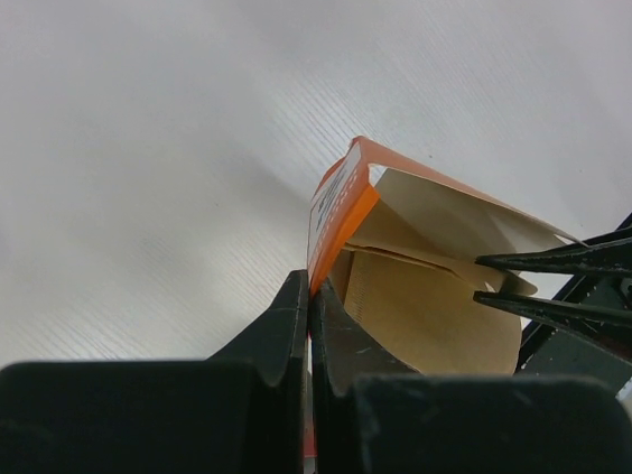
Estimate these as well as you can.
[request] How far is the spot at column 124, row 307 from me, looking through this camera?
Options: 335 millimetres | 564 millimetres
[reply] 335 millimetres
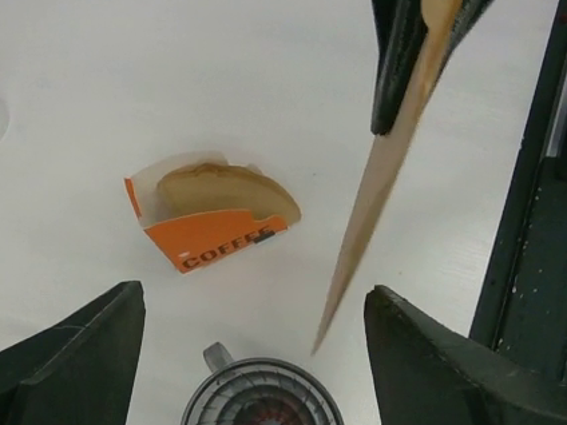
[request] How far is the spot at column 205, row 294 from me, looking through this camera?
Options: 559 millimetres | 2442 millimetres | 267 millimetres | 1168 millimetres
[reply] 559 millimetres
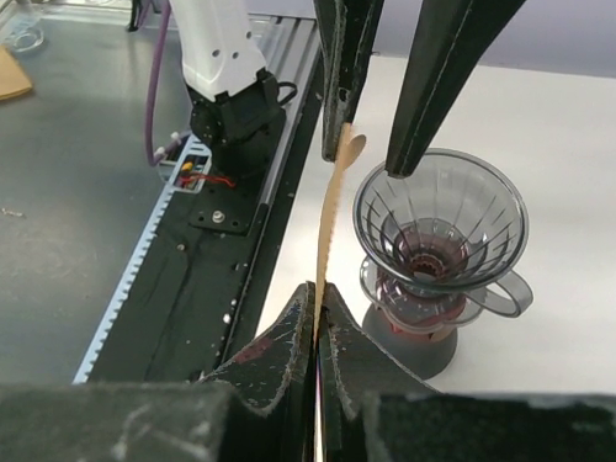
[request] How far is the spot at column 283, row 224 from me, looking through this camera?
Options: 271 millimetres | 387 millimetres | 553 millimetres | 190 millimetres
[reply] 553 millimetres
